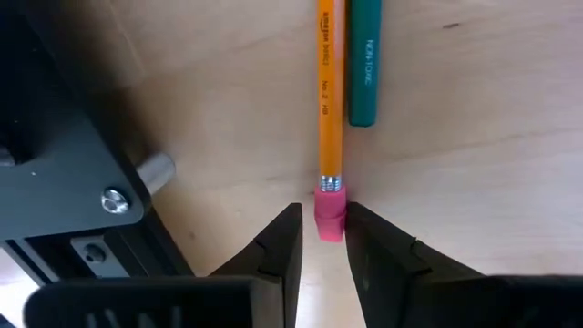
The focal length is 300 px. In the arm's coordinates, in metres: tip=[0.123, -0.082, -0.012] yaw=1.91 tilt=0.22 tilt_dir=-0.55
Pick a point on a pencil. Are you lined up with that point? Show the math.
Pencil: pixel (331, 190)
Spot straight below the gripper: (321, 218)
Gap right in the image ~ 0.003 m
Gap up in the image ~ 0.014 m
Image right, in the arm's axes = (cos(yaw), sin(yaw)) = (cos(1.91), sin(1.91)) = (-0.333, 0.943)
Image up, in the arm's axes = (-sin(yaw), cos(yaw)) = (-0.943, -0.333)
Move = gap right * image right + gap up * image up = 0.003 * (-0.333, 0.943) + 0.014 * (-0.943, -0.333) = (-0.014, -0.002) m
Goal = tip + move = (0.123, -0.082) + (-0.014, -0.002) = (0.109, -0.084) m
Length of the move = sqrt((-0.014)**2 + (-0.002)**2) = 0.014 m
Lined up (within 0.02 m)? 0.014 < 0.02, so yes
